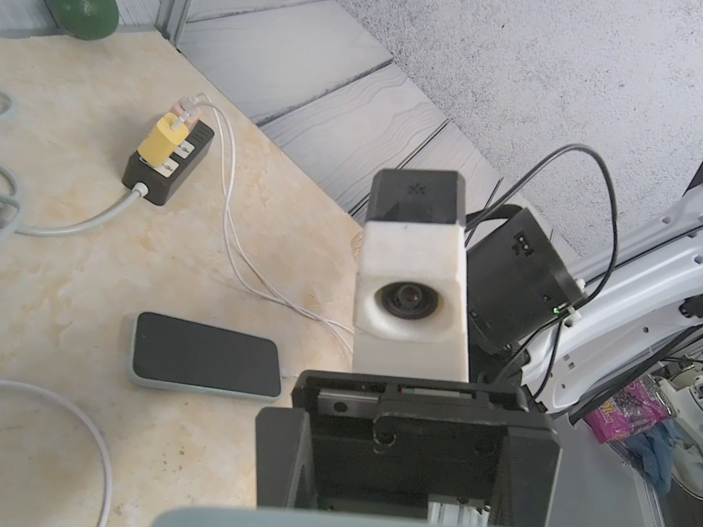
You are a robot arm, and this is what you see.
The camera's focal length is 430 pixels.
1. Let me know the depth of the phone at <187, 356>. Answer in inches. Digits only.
15.9
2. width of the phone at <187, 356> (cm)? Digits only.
6.7
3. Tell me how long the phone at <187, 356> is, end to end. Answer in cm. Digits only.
14.4
